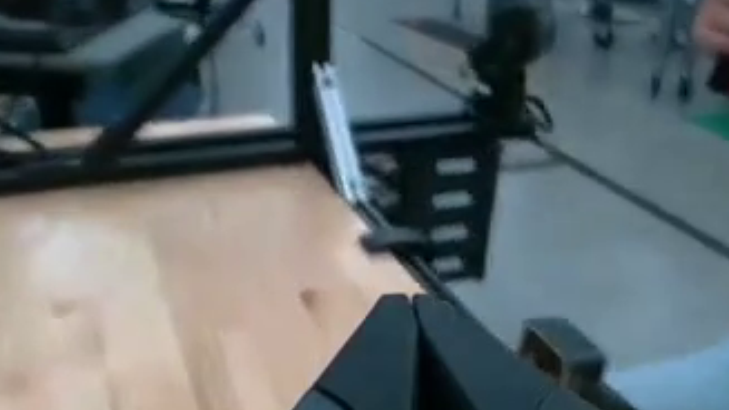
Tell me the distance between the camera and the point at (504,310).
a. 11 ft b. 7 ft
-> b
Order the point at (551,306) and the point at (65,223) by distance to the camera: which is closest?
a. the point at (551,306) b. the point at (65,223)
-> b
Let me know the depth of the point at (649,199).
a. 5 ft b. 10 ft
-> b
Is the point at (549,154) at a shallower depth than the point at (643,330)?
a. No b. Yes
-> a
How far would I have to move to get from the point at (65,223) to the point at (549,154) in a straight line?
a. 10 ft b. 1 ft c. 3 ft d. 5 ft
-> a
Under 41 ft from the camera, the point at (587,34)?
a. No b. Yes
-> b
